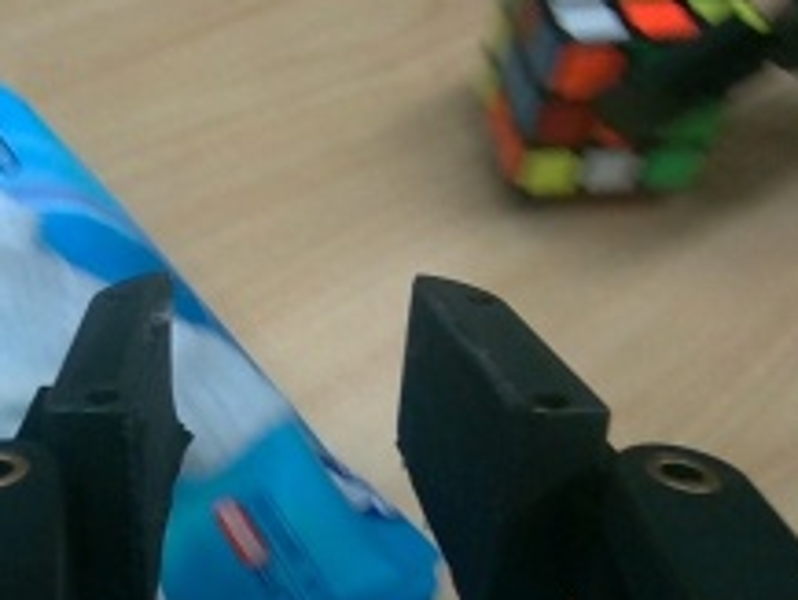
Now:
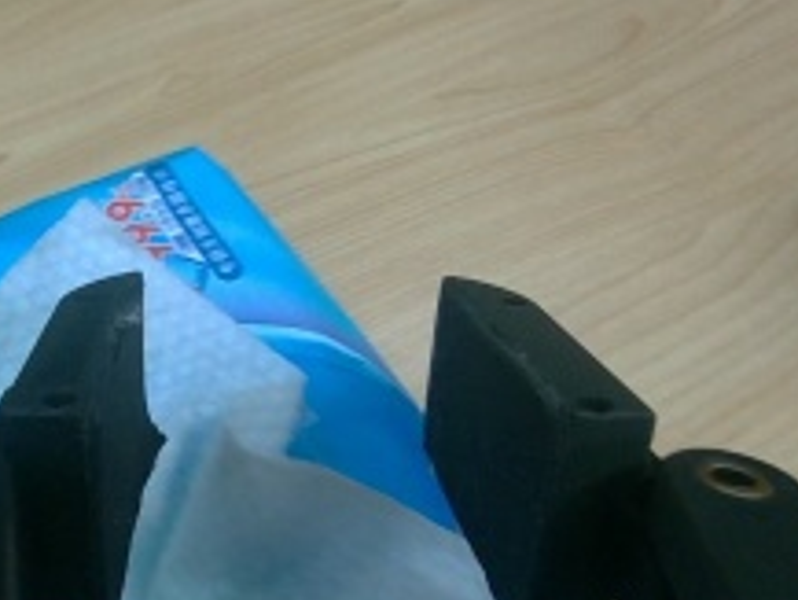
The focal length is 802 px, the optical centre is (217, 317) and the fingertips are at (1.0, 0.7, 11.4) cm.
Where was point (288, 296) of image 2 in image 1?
[59, 181]
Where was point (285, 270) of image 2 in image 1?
[59, 164]
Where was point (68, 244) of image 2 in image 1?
out of view
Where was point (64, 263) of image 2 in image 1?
out of view
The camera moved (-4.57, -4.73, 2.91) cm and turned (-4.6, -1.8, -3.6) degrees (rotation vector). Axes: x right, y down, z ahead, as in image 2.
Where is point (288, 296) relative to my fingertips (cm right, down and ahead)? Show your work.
In image 1: (59, 181)
Lens distortion: small
Corrected for the turn = (59, 181) rotated by (4.6, 1.8, 3.6) degrees = (93, 106)
Parallax in x = 93 - 288 = -195 px
Pixels from centre = 93 - 217 = -124 px
Depth = (focal length · move right - pixels from centre · move ahead) / parallax = (802 · (-4.57) - (-124) · 2.91) / (-195) = (-3665.14 - (-360.84)) / (-195) = -3304.3 / (-195) = 16.9 cm
Right of the camera = (x - centre x) · depth / focal length = (288 - 217) · 16.9 / 802 = 1.5 cm
Down from the camera = (y - centre y) · depth / focal length = (296 - 317) · 16.9 / 802 = -0.4 cm
From the fingertips = (right, down, depth) - fingertips = (1.5, -0.4, 16.9) - (1.0, 0.7, 11.4) = (0.5, -1.1, 5.5) cm
Between the fingers? no
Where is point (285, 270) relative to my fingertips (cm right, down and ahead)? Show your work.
In image 1: (59, 164)
Lens distortion: small
Corrected for the turn = (59, 164) rotated by (4.6, 1.8, 3.6) degrees = (94, 88)
Parallax in x = 94 - 285 = -191 px
Pixels from centre = 94 - 217 = -123 px
Depth = (focal length · move right - pixels from centre · move ahead) / parallax = (802 · (-4.57) - (-123) · 2.91) / (-191) = (-3665.14 - (-357.93)) / (-191) = -3307.21 / (-191) = 17.3 cm
Right of the camera = (x - centre x) · depth / focal length = (285 - 217) · 17.3 / 802 = 1.5 cm
Down from the camera = (y - centre y) · depth / focal length = (270 - 317) · 17.3 / 802 = -1.0 cm
From the fingertips = (right, down, depth) - fingertips = (1.5, -1.0, 17.3) - (1.0, 0.7, 11.4) = (0.5, -1.7, 5.9) cm
Between the fingers? no
